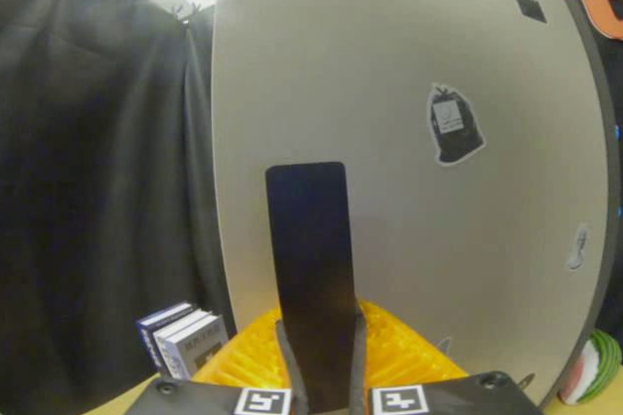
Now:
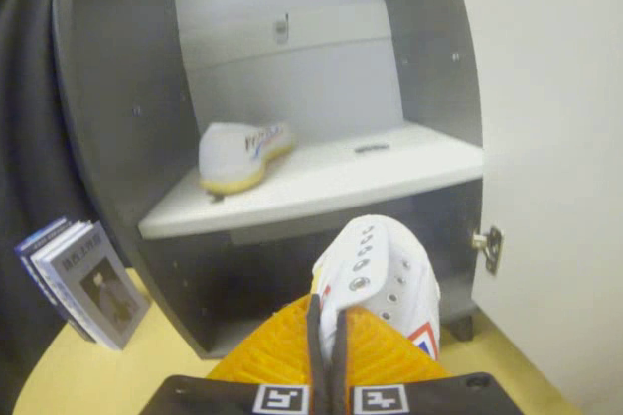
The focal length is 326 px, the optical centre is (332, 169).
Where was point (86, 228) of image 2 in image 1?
[209, 318]
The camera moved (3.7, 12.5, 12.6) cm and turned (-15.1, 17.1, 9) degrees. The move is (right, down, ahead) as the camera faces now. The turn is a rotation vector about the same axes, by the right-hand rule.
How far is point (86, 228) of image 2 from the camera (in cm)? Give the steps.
Same point in image 1: (209, 318)
Lens distortion: too large to triangulate
Depth by eye ≈ 41.3 cm
